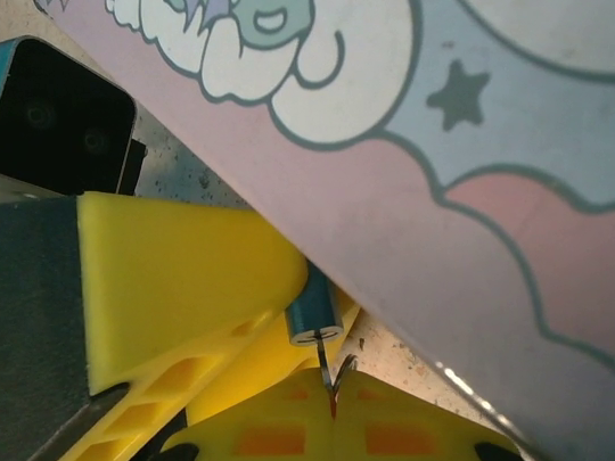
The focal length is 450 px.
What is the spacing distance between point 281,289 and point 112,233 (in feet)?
0.097

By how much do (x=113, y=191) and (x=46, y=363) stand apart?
97 millimetres

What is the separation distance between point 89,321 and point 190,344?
0.016 metres

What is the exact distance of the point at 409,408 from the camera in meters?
0.074

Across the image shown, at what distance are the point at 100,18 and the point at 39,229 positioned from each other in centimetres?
4.4

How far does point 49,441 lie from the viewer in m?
0.068

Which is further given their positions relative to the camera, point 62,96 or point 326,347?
point 62,96

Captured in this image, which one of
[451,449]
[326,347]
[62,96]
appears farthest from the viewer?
[62,96]

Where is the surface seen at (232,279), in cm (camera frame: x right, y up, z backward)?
(-1.3, -0.8, -7.6)

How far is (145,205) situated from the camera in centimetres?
7.8

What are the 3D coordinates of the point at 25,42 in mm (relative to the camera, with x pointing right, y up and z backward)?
(-81, 54, -130)

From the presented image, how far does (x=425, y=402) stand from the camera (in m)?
0.075

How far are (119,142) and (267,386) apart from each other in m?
0.102

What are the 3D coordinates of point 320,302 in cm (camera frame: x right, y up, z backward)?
(0.3, -1.4, -9.0)

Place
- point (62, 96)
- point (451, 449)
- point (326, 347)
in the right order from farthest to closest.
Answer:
point (62, 96), point (326, 347), point (451, 449)

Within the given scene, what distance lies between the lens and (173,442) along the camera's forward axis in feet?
0.217

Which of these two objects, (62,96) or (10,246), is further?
(62,96)

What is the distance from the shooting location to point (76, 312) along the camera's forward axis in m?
0.071

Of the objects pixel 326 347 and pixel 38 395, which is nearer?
pixel 38 395

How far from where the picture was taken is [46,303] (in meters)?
0.074

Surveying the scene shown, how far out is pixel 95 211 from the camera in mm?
75

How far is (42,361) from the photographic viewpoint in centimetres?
7.1

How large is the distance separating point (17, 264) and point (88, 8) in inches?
2.12
